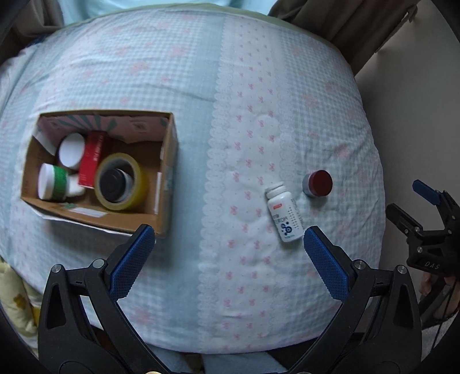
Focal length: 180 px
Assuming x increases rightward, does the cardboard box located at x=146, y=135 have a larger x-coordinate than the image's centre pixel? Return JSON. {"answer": "no"}
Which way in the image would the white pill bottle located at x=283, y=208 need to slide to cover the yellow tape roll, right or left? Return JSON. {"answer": "left"}
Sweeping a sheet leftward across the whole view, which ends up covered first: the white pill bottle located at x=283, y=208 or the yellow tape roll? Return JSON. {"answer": "the white pill bottle"}
